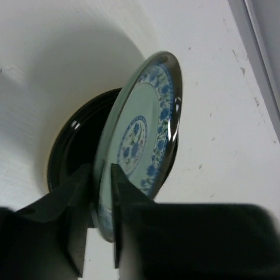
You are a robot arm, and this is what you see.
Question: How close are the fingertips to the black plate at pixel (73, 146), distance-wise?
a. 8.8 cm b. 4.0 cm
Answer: b

